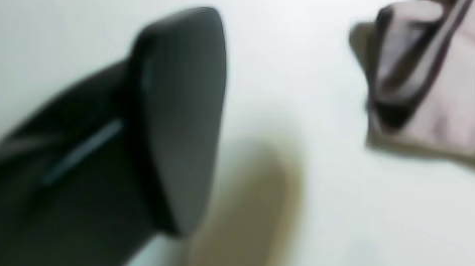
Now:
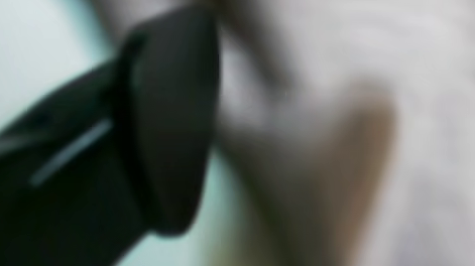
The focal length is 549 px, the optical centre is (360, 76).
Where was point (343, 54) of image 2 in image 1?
out of view
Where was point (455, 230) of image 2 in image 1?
out of view
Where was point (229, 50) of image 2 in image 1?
out of view
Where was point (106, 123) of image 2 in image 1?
on the gripper
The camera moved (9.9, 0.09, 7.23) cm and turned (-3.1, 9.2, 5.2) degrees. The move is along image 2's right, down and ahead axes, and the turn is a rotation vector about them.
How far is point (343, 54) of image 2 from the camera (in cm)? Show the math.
In image 1: out of view, so can't triangulate
Depth by eye ≈ 16.8 cm
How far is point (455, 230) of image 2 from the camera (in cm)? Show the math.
In image 1: out of view, so can't triangulate
Depth by eye ≈ 18.6 cm
